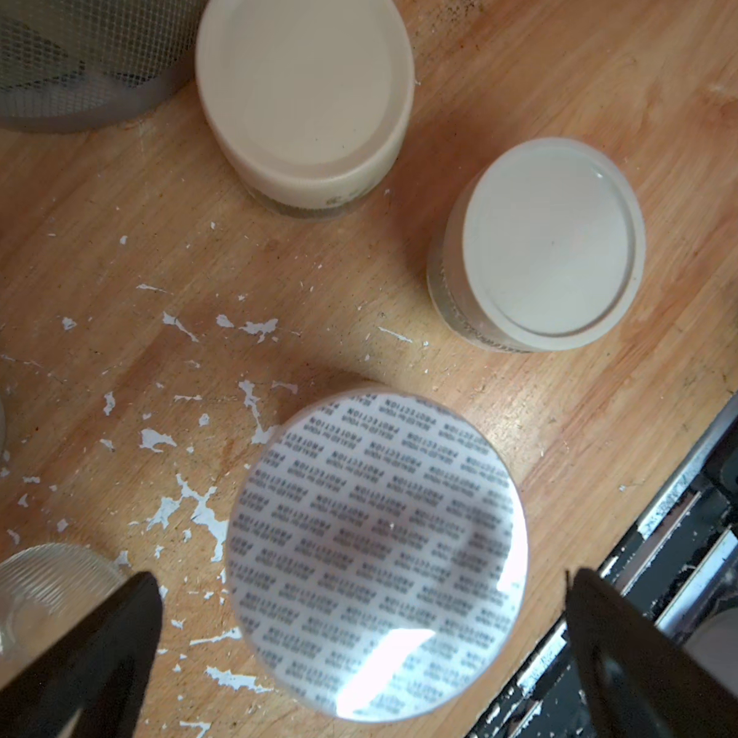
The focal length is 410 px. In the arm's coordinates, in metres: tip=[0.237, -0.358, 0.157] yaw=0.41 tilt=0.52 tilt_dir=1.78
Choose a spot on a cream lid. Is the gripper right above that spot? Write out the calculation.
Cream lid: at (551, 219)
Spot straight below the gripper: (332, 462)
Offset right in the image ≈ 0.083 m
Offset up in the image ≈ 0.103 m
Image right, in the arm's axes = (cos(yaw), sin(yaw)) = (cos(0.41), sin(0.41)) = (0.917, 0.399)
Image up, in the arm's axes = (-sin(yaw), cos(yaw)) = (-0.399, 0.917)
Move = offset right × image right + offset up × image up = 0.083 × (0.917, 0.399) + 0.103 × (-0.399, 0.917) = (0.035, 0.128) m
New position = tip + move = (0.237, -0.358) + (0.035, 0.128) = (0.272, -0.230) m
Distance to move = √(0.035² + 0.128²) = 0.133 m
Lined up (within 0.02 m)? 0.133 ≥ 0.02, so no
